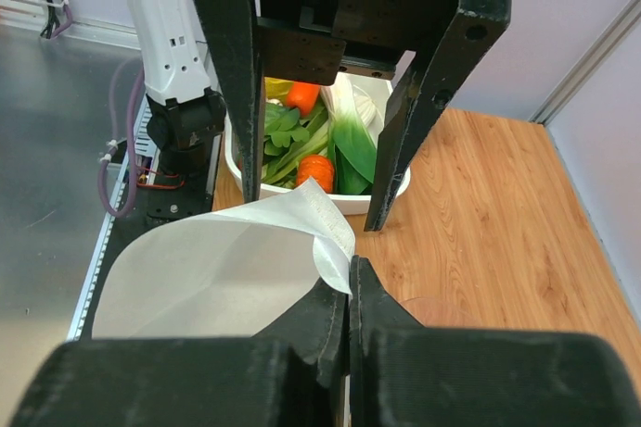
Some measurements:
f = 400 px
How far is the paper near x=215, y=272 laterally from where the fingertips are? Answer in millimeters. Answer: 44 millimeters to the left
